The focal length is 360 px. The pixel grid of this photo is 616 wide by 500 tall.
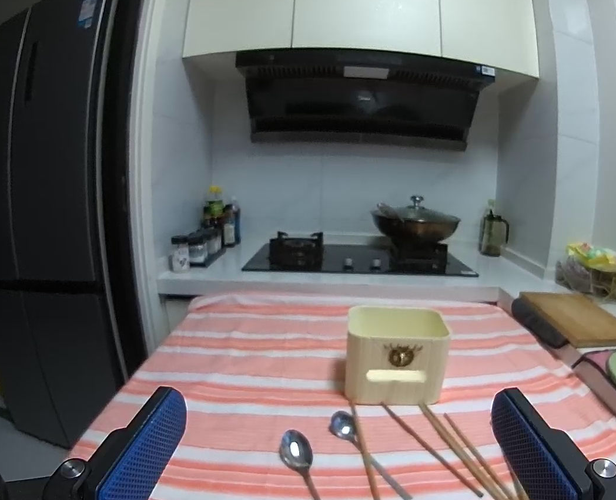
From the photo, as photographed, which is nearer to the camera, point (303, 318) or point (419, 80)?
point (303, 318)

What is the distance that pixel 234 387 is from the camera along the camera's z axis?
1.903 feet

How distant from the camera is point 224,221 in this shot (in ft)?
4.72

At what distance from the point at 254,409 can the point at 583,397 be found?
1.896 ft

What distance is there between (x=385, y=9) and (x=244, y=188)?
3.017ft

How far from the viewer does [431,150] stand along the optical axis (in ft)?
4.77

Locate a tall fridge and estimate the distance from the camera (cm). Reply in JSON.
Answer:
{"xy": [41, 192], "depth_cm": 94.5}

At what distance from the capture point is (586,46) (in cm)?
84.6

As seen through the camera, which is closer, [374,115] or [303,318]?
[303,318]

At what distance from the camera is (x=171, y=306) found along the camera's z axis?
104.5cm

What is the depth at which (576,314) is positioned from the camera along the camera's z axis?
0.67 meters

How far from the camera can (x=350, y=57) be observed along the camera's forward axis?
106.7cm

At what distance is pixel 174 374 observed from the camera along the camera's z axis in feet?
2.00

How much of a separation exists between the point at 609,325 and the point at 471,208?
0.95 m

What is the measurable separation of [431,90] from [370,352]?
3.625 feet

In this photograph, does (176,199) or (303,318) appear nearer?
(303,318)

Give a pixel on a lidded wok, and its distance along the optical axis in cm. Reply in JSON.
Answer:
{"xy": [415, 221], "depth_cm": 111.3}

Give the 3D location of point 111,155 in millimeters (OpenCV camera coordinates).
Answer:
(-548, -275, 886)

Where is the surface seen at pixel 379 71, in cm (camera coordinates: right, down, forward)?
(23.4, -62.9, 113.9)

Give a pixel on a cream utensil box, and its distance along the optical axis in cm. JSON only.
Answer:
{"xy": [398, 355], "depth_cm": 50.7}

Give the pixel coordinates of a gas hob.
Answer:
[359, 256]
